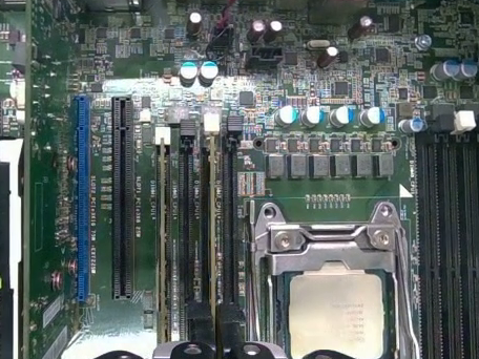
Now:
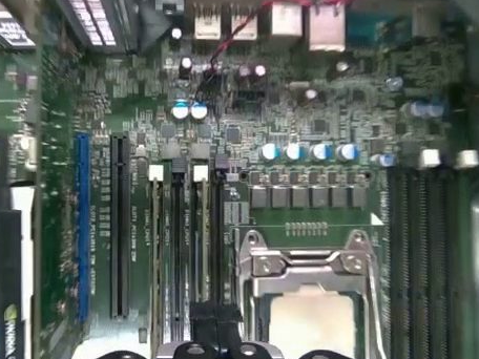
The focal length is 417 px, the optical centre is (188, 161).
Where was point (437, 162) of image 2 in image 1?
[474, 124]
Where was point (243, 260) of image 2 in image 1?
[259, 236]
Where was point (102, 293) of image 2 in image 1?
[103, 272]
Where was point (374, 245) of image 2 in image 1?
[403, 219]
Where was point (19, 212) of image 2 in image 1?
[7, 164]
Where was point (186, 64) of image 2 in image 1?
[195, 19]
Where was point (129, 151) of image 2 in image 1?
[133, 116]
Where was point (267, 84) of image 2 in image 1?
[283, 43]
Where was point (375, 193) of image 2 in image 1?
[403, 162]
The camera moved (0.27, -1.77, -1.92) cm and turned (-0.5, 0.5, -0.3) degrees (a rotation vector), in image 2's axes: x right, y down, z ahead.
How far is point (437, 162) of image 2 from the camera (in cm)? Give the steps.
Match in image 1: (474, 124)
Lens distortion: small
Corrected for the turn = (474, 124) rotated by (0.5, -0.5, 0.3) degrees = (469, 122)
Disparity in y = 122 - 162 = -40 px
Pixels from centre = 122 - 161 = -39 px
Depth = (focal length * move down - pixels from centre * move ahead) / disparity = (417 * (-1.77) - (-39) * (-1.92)) / (-40) = (-738.09 - 74.88) / (-40) = -812.97 / (-40) = 20.3 cm
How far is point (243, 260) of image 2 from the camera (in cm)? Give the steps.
Match in image 1: (259, 236)
Lens distortion: small
Corrected for the turn = (259, 236) rotated by (0.5, -0.5, 0.3) degrees = (255, 233)
Disparity in y = 233 - 260 = -27 px
Pixels from centre = 233 - 161 = 72 px
Depth = (focal length * move down - pixels from centre * move ahead) / disparity = (417 * (-1.77) - 72 * (-1.92)) / (-27) = (-738.09 - (-138.24)) / (-27) = -599.85 / (-27) = 22.2 cm
